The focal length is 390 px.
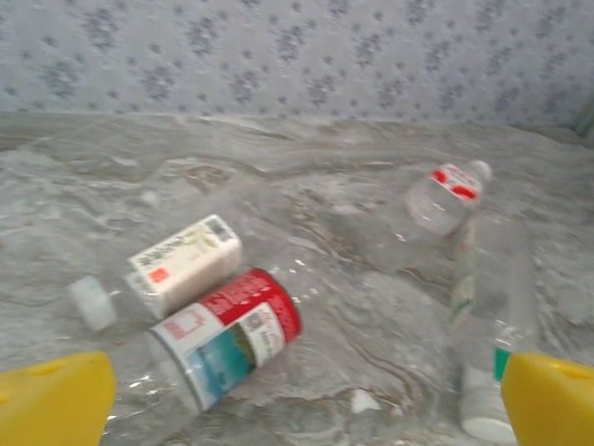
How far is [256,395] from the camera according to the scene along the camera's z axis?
0.944 ft

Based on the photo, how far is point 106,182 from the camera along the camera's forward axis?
1.381 ft

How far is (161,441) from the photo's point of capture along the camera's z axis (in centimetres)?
25.6

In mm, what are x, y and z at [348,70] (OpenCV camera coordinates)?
(75, -224, 574)

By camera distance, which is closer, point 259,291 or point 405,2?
point 259,291

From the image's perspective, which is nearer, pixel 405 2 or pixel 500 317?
pixel 500 317

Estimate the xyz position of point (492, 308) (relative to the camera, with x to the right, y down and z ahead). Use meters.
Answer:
(0.158, 0.069, 0.310)

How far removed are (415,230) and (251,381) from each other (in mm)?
254

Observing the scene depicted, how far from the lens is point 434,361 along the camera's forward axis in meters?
0.331

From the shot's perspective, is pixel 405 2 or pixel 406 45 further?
pixel 406 45

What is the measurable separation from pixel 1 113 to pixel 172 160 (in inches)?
8.63

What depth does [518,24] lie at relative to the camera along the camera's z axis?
58.7 cm

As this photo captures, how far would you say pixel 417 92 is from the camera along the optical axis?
2.067 feet

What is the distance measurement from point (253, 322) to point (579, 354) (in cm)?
31.7

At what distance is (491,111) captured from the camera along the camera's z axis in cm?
69.6

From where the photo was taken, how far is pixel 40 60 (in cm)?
47.0

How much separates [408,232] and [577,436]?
1.255 ft
